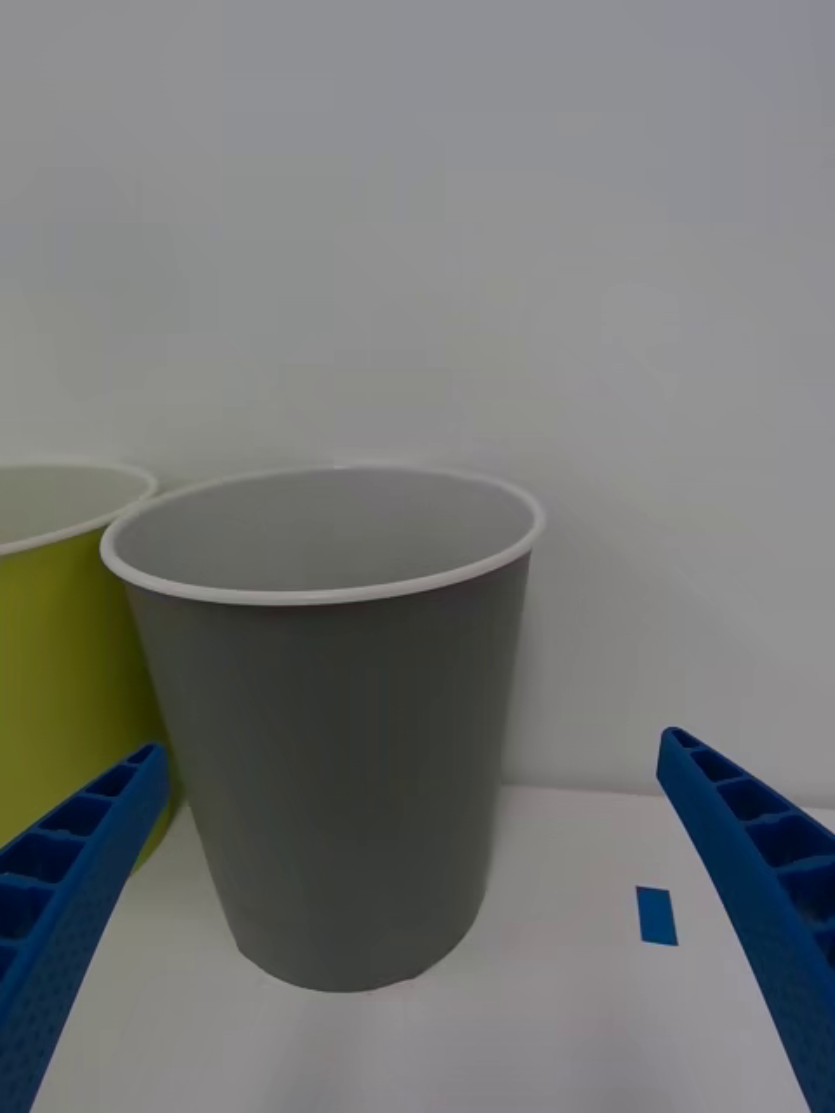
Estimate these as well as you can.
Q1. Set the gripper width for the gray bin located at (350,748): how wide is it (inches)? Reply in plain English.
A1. The width across the gray bin located at (350,748) works out to 6.5 inches.

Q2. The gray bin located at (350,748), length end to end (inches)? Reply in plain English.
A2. The longest visible dimension of the gray bin located at (350,748) is 11.0 inches.

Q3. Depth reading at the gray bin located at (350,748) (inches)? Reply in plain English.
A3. From where the picture was taken, the gray bin located at (350,748) is about 10.9 inches away.

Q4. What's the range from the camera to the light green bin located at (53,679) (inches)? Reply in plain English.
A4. In this image, the depth of the light green bin located at (53,679) is roughly 13.2 inches.

